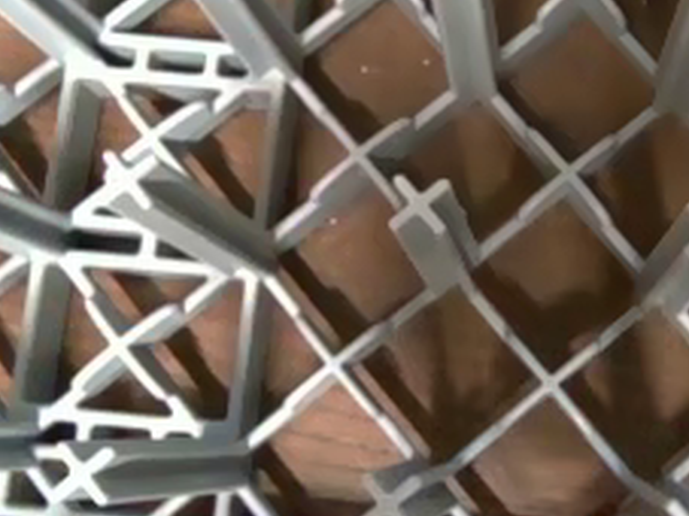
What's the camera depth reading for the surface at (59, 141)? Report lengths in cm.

28.5

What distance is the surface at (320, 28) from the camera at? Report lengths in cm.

27.6

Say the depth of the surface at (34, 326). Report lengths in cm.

27.7

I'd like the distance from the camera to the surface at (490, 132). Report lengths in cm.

26.9

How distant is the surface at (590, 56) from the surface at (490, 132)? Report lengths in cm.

3.5

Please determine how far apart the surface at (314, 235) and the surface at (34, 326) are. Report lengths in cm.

7.5

